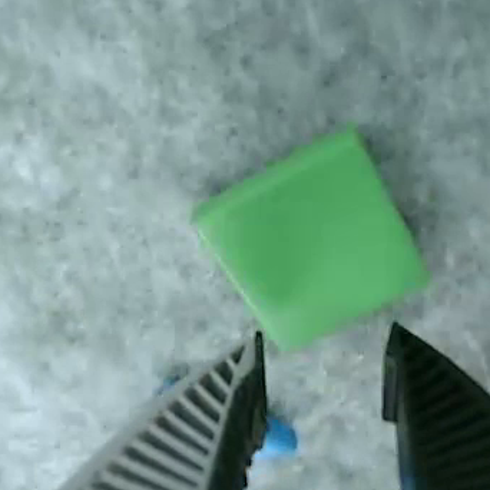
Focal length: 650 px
Input: will need to grip the green square, how wide is it
(Unit: m)
Output: 0.038m
Input: depth from camera for the green square
(Unit: m)
Output: 0.133m
